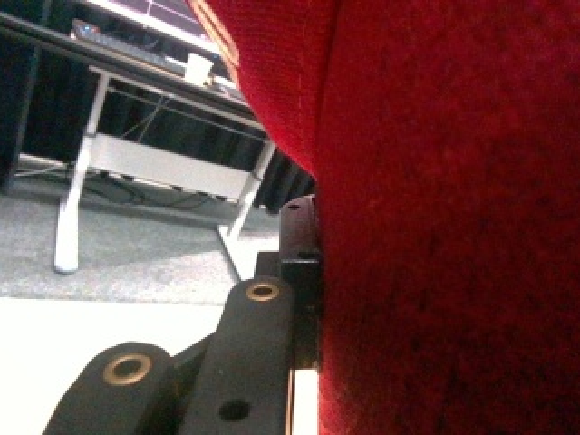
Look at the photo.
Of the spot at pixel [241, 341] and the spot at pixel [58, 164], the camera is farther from the spot at pixel [58, 164].
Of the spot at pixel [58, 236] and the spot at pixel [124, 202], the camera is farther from the spot at pixel [124, 202].
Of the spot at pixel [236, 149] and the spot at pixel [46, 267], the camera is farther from the spot at pixel [236, 149].
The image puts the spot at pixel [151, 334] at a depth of 0.49 m.
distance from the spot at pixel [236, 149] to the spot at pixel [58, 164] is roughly 0.79 m
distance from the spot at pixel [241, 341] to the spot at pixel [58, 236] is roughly 1.54 m
